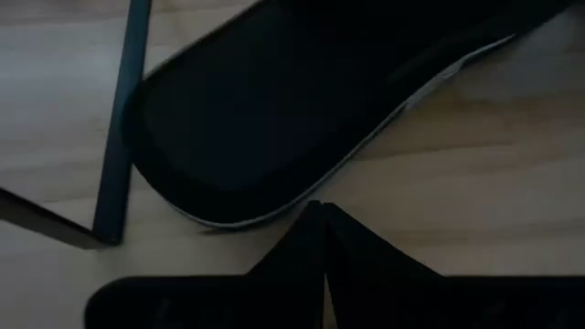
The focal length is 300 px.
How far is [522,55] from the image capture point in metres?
0.16

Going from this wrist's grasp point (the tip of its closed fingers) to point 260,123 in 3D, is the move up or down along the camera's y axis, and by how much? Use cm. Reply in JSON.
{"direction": "up", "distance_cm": 3.6}

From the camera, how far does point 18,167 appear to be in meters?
0.12

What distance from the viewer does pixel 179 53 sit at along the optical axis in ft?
0.43

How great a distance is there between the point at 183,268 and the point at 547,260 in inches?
5.36

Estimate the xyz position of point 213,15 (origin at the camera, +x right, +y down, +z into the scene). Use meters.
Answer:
(-0.047, -0.088, 0.170)

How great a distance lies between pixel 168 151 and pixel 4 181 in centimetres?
7.5

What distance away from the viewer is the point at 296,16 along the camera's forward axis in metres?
0.14

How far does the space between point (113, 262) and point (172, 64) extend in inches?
3.27

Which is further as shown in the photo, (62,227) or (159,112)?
(159,112)

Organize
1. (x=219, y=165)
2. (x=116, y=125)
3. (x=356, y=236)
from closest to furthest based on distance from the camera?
(x=356, y=236)
(x=219, y=165)
(x=116, y=125)

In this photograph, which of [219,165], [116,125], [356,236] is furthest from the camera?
[116,125]

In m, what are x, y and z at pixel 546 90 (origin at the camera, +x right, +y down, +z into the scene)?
(0.128, -0.039, 0.148)

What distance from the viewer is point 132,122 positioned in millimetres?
118

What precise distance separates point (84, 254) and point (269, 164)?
0.08 meters

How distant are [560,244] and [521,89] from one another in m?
0.08

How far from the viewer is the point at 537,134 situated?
0.447 ft

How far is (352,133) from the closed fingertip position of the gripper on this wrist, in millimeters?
34

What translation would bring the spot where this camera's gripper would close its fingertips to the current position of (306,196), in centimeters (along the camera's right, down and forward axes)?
(-0.5, -0.7, 1.1)

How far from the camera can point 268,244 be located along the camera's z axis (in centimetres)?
11.2

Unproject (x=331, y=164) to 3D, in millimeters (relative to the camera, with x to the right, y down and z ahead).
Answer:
(14, -1, 111)

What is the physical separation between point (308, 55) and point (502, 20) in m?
0.09

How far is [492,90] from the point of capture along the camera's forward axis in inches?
5.83

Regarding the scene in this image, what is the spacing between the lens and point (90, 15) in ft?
0.55

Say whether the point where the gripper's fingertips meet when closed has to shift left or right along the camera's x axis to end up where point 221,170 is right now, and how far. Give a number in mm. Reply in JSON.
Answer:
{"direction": "left", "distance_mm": 36}

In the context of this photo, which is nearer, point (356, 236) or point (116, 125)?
point (356, 236)
